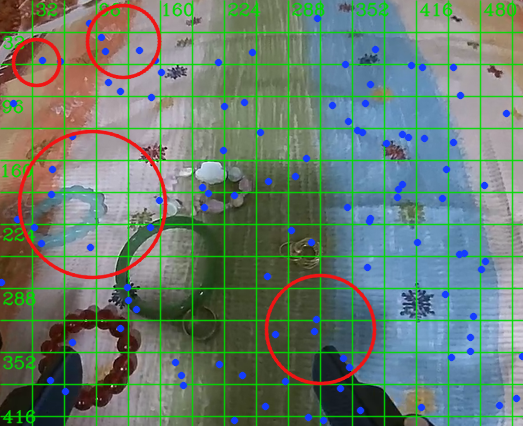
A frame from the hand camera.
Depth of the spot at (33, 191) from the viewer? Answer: 11.1 inches
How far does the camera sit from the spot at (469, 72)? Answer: 11.8 inches
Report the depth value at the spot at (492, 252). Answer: 8.1 inches
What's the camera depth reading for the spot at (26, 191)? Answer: 11.2 inches
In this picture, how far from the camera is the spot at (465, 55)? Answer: 12.4 inches
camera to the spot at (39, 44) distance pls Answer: 18.1 inches
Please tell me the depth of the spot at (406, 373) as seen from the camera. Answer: 7.0 inches
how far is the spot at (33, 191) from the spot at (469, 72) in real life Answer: 17.5 inches
